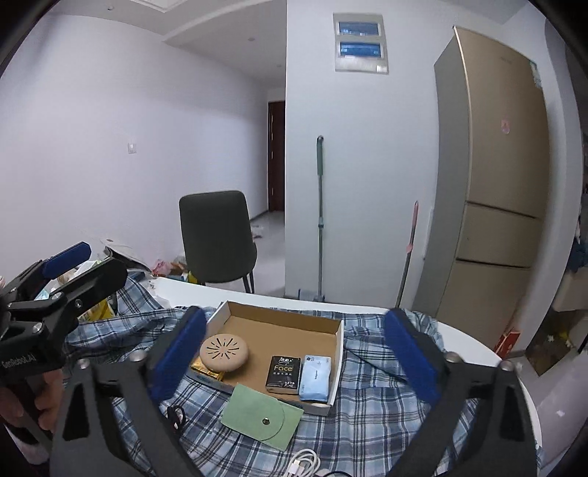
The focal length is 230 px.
Using depth, how far is point (247, 122) from the shallow cardboard box at (283, 317)?
[a] 7884 mm [b] 5265 mm [c] 3516 mm [d] 11806 mm
Answer:
[c]
Using depth, how far is the green snap pouch at (262, 415) from the light blue tissue pack at (315, 378)?
[a] 69 mm [b] 98 mm
Answer:
[b]
Using depth, how far is the blue plaid shirt at (371, 371) from point (128, 131)?
[a] 2110 mm [b] 1001 mm [c] 475 mm
Answer:
[a]
Using depth, how far is the dark chair at (217, 235) from the black tissue pack at (285, 371)?
[a] 245 mm [b] 478 mm [c] 126 mm [d] 931 mm
Answer:
[d]
Using depth, how far is point (232, 168) from point (160, 99)?
[a] 1086 mm [b] 750 mm [c] 1572 mm
Answer:
[c]
